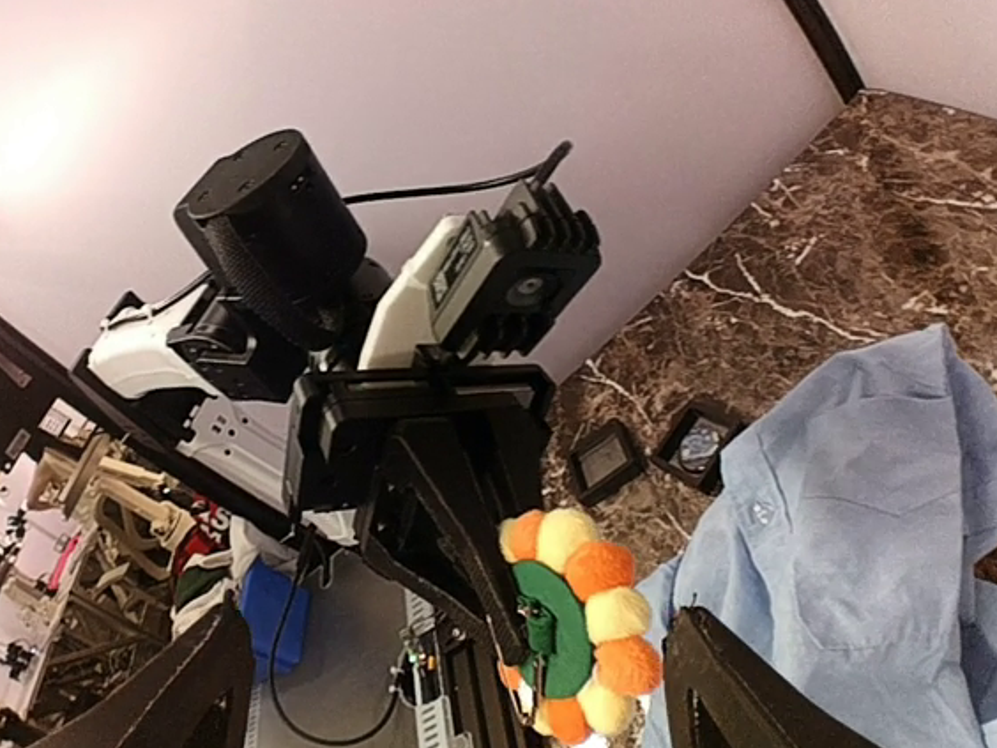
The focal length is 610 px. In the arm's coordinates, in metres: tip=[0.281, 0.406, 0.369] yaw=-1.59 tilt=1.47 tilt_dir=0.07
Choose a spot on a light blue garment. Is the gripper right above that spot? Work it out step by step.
Light blue garment: at (854, 519)
Spot straight below the gripper: below the image
Error right in the image ~ 0.068 m
Error up in the image ~ 0.104 m
Image right, in the arm's axes = (cos(yaw), sin(yaw)) = (cos(-1.59), sin(-1.59)) = (-0.019, -1.000)
Image up, in the arm's axes = (-sin(yaw), cos(yaw)) = (1.000, -0.019)
Move = error right * image right + error up * image up = 0.068 * (-0.019, -1.000) + 0.104 * (1.000, -0.019) = (0.103, -0.070) m
Goal = tip + move = (0.281, 0.406) + (0.103, -0.070) = (0.384, 0.336) m
Distance to move = sqrt(0.103**2 + (-0.070)**2) = 0.125 m
Lined up (within 0.02 m)? 0.125 >= 0.02, so no
